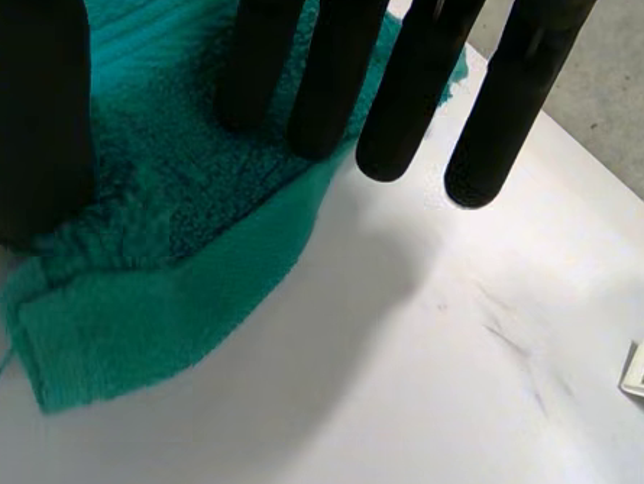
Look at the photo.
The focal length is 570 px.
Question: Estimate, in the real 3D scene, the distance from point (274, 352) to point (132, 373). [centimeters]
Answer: 3.3

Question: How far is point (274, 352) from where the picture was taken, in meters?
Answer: 0.123

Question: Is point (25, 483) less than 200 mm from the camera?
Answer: yes

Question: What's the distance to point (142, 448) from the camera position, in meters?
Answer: 0.092

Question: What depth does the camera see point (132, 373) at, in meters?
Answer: 0.100

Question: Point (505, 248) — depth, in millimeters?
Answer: 231

